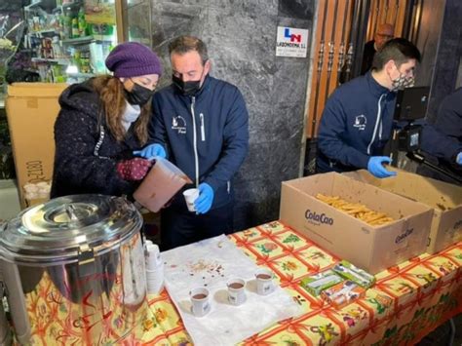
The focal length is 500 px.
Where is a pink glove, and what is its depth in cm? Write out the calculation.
Position in the image: (134, 169)
Edge pixels: (117, 172), (151, 165)
Span in pixels = sqrt((151 - 117)^2 + (172 - 165)^2) = 35 px
Actual span ≈ 13.0 cm
Depth = focal length * actual span / span in pixels = 500 * 13.0 / 35 = 185.7 cm
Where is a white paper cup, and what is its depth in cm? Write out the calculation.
Position in the image: (200, 301)
Edge pixels: (199, 288), (201, 316)
Span in pixels = sqrt((201 - 199)^2 + (316 - 288)^2) = 28 px
Actual span ≈ 9.2 cm
Depth = focal length * actual span / span in pixels = 500 * 9.2 / 28 = 164.3 cm
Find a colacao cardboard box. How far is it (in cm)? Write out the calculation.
Position in the image: (354, 229)
Edge pixels: (282, 198), (426, 243)
Span in pixels = sqrt((426 - 282)^2 + (243 - 198)^2) = 151 px
Actual span ≈ 59.8 cm
Depth = focal length * actual span / span in pixels = 500 * 59.8 / 151 = 198.0 cm
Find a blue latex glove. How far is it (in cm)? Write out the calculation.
Position in the image: (151, 151)
Edge pixels: (134, 152), (165, 150)
Span in pixels = sqrt((165 - 134)^2 + (152 - 150)^2) = 31 px
Actual span ≈ 13.8 cm
Depth = focal length * actual span / span in pixels = 500 * 13.8 / 31 = 222.6 cm
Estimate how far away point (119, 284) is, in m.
1.458
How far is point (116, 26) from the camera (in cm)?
311.5
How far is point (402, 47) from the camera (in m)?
2.484
